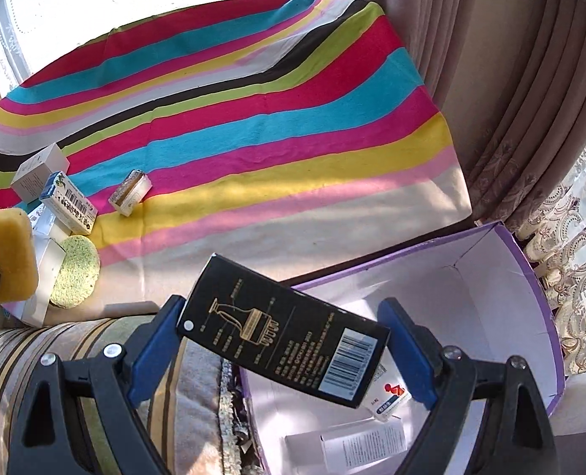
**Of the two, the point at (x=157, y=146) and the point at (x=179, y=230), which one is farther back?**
point at (x=157, y=146)

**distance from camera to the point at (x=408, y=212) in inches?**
10

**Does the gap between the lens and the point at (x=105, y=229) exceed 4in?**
yes

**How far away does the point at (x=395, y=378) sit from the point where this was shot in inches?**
9

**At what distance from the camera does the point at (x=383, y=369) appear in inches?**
9

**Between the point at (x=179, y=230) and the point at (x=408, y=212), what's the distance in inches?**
9

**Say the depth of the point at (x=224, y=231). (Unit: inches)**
9

